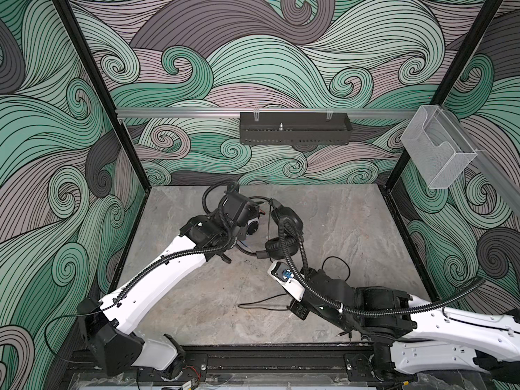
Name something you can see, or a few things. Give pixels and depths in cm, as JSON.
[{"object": "black base rail", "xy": [276, 358], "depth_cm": 76.9}]
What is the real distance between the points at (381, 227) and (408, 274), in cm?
21.9
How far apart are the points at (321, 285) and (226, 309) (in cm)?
51.9
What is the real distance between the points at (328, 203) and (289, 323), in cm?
58.1
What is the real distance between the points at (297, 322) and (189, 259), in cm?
53.7
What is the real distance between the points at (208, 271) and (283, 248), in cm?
60.2
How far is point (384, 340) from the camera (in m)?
0.418
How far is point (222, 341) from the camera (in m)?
0.804
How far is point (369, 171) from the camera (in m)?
1.243
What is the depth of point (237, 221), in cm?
55.5
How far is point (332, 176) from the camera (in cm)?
125.8
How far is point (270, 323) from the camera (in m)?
0.836
